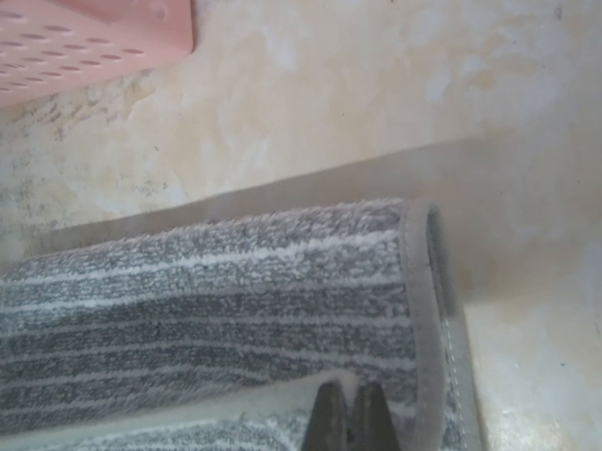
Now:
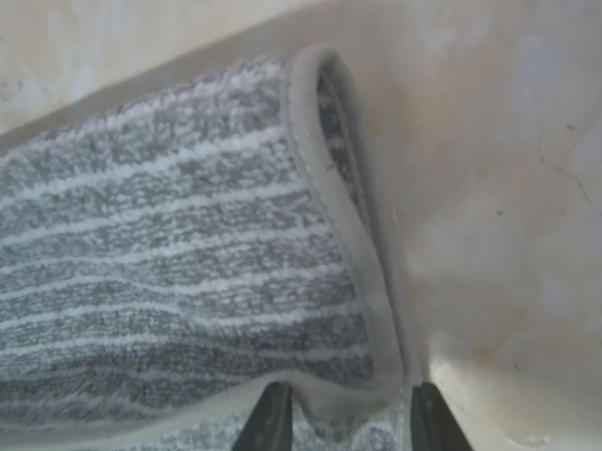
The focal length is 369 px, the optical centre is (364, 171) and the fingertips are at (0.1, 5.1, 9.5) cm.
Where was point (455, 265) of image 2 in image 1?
[523, 398]
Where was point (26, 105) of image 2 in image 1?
[166, 201]
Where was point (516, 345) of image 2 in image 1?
out of view
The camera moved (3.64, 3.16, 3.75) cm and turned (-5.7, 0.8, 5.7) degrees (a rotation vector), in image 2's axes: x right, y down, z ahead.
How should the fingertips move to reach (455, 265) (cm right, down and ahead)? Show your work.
In image 1: (523, 398)
Lens distortion: small
Corrected for the turn = (523, 398) rotated by (5.7, -0.8, -5.7) degrees = (528, 334)
Parallax in x = 528 − 455 = 73 px
Pixels from centre = 528 − 364 = 164 px
Depth = (focal length × move right − pixels from centre × move ahead) ÷ parallax = (369 × 3.64 − 164 × 3.75) ÷ 73 = (1343.16 − 615) ÷ 73 = 728.16 ÷ 73 = 10.0 cm
Right of the camera = (x − centre x) × depth ÷ focal length = (455 − 364) × 10.0 ÷ 369 = 2.5 cm
Down from the camera = (y − centre y) × depth ÷ focal length = (265 − 171) × 10.0 ÷ 369 = 2.5 cm
Offset = (right, down, depth) − fingertips = (2.5, 2.5, 10.0) − (0.1, 5.1, 9.5) = (2.4, -2.6, 0.5) cm
Between the fingers? no
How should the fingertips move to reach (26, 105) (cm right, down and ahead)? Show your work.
In image 1: (166, 201)
Lens distortion: small
Corrected for the turn = (166, 201) rotated by (5.7, -0.8, -5.7) degrees = (163, 184)
Parallax in x = 163 − 26 = 137 px
Pixels from centre = 163 − 364 = -201 px
Depth = (focal length × move right − pixels from centre × move ahead) ÷ parallax = (369 × 3.64 − (-201) × 3.75) ÷ 137 = (1343.16 − (-753.75)) ÷ 137 = 2096.91 ÷ 137 = 15.3 cm
Right of the camera = (x − centre x) × depth ÷ focal length = (26 − 364) × 15.3 ÷ 369 = -14.0 cm
Down from the camera = (y − centre y) × depth ÷ focal length = (105 − 171) × 15.3 ÷ 369 = -2.7 cm
Offset = (right, down, depth) − fingertips = (-14.0, -2.7, 15.3) − (0.1, 5.1, 9.5) = (-14.1, -7.8, 5.8) cm
Between the fingers? no
